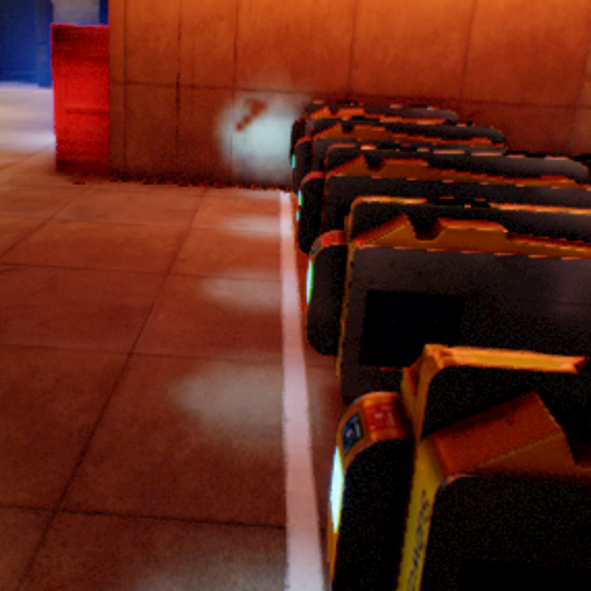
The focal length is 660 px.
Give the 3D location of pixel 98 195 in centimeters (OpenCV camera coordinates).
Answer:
(-248, -127, 805)

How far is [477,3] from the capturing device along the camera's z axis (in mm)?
8410

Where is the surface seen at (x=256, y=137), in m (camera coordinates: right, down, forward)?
(-0.56, -2.20, 8.95)

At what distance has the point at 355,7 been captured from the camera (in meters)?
8.38

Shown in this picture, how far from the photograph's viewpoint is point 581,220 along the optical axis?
133 inches

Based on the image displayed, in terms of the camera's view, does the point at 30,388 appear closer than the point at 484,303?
No

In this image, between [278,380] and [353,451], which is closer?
[353,451]

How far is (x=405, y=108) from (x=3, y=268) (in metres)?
5.34

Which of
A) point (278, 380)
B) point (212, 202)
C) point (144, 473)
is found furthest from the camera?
point (212, 202)

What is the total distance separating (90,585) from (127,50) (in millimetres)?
7526

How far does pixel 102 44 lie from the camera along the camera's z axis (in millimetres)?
8573

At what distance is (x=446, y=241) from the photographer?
320cm

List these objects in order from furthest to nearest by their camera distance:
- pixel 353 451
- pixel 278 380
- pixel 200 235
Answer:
1. pixel 200 235
2. pixel 278 380
3. pixel 353 451

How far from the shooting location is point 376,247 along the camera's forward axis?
3183 mm

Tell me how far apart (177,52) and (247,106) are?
1.18 m

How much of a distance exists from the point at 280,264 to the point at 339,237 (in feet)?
8.59

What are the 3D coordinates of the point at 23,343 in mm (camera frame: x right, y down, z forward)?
(-1784, 298, 4238)

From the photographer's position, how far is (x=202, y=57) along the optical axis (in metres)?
8.53

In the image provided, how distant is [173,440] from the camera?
3409mm

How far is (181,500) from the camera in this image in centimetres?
300

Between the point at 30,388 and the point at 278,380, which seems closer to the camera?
the point at 30,388

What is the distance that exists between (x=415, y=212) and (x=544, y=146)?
6613 millimetres

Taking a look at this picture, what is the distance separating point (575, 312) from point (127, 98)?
7044 mm
